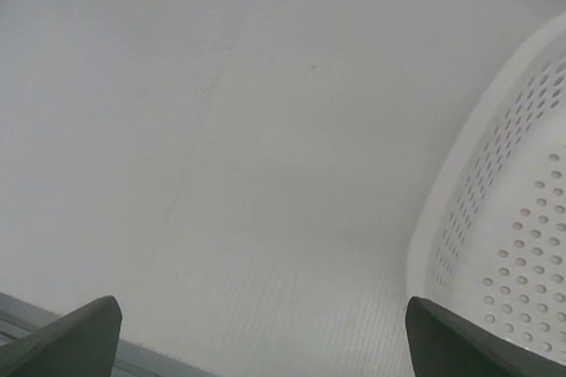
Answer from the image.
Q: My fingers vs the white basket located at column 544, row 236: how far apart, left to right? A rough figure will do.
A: For the white basket located at column 544, row 236: 18 cm right.
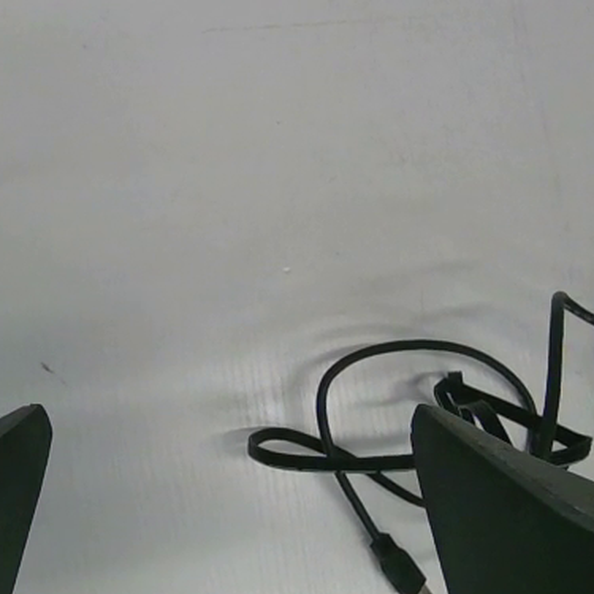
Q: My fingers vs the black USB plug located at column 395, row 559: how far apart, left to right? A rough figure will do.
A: For the black USB plug located at column 395, row 559: 8 cm right.
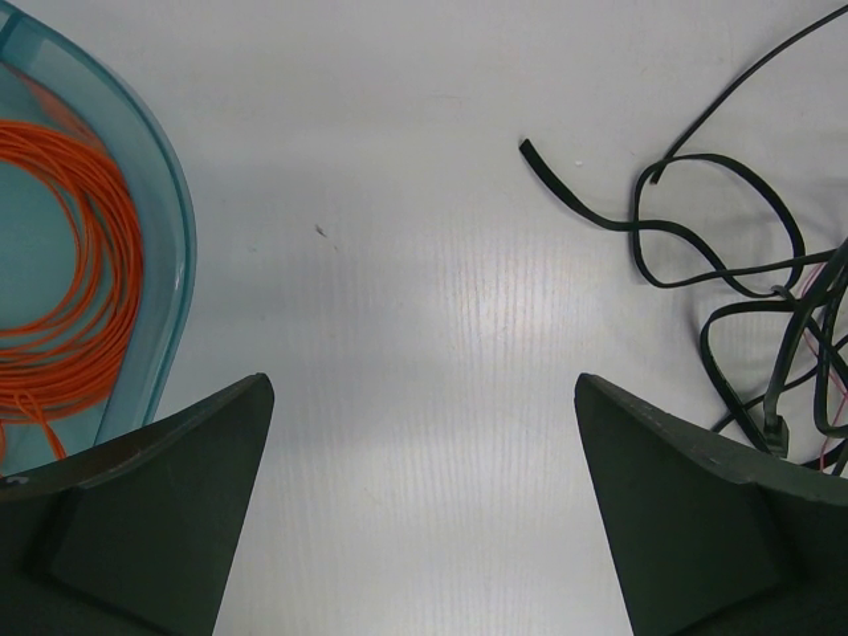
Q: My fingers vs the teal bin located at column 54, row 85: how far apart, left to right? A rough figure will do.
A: For the teal bin located at column 54, row 85: 12 cm left.
